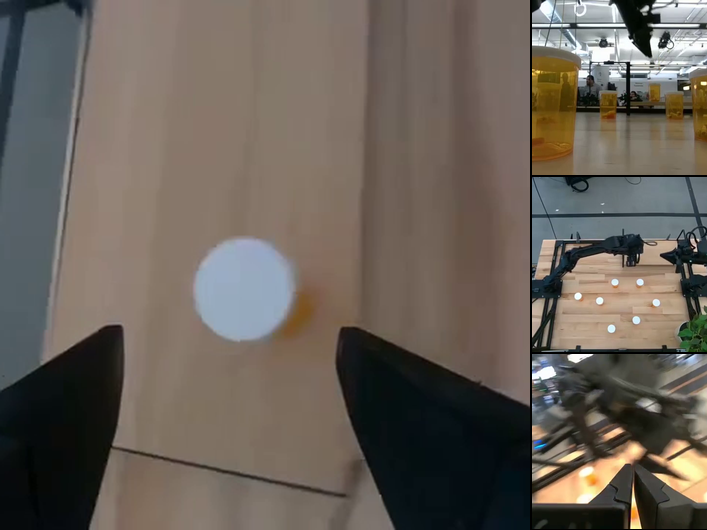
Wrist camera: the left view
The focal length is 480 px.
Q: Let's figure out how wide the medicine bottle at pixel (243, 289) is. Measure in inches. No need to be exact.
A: 2 inches
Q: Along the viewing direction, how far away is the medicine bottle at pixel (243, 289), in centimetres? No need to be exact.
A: 21 centimetres
